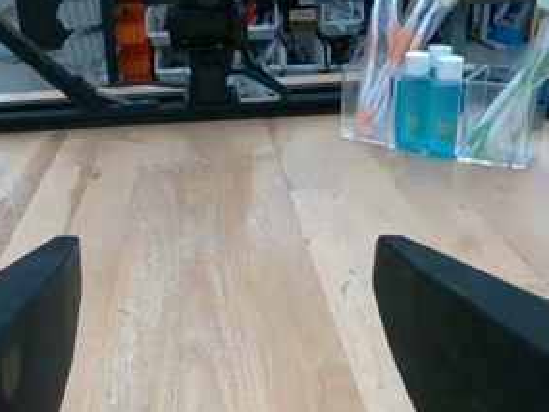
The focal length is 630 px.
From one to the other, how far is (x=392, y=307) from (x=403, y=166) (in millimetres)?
512

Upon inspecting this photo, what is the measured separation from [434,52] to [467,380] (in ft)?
1.837

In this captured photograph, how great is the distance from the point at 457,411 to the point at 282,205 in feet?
1.458

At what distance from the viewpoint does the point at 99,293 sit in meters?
0.410

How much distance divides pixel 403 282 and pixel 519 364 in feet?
0.089

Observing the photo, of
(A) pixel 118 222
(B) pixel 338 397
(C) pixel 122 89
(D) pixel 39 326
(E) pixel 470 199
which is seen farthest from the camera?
(C) pixel 122 89

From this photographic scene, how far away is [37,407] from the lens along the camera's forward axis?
80 mm

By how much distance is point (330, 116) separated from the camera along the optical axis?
74.4 centimetres

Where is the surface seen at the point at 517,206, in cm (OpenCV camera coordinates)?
(18.8, -0.1, 53.2)

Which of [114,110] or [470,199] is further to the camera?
[114,110]

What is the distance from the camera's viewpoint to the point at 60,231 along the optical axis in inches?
19.13

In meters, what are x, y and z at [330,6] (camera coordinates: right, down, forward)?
(0.189, -0.700, 2.190)

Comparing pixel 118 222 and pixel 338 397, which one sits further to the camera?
pixel 118 222

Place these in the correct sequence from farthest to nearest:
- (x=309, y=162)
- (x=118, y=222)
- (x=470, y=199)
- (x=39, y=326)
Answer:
1. (x=309, y=162)
2. (x=470, y=199)
3. (x=118, y=222)
4. (x=39, y=326)

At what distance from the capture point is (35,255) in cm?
9.2

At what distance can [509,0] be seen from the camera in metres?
2.163

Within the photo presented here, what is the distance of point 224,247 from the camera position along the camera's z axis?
46.8 cm

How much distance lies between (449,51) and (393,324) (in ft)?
1.825

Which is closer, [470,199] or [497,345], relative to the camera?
[497,345]

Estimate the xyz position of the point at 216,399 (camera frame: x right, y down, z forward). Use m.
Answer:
(-0.031, 0.099, 0.328)

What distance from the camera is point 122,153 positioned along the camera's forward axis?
0.640 metres

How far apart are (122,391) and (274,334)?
3.80 inches

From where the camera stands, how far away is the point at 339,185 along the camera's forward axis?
569 mm
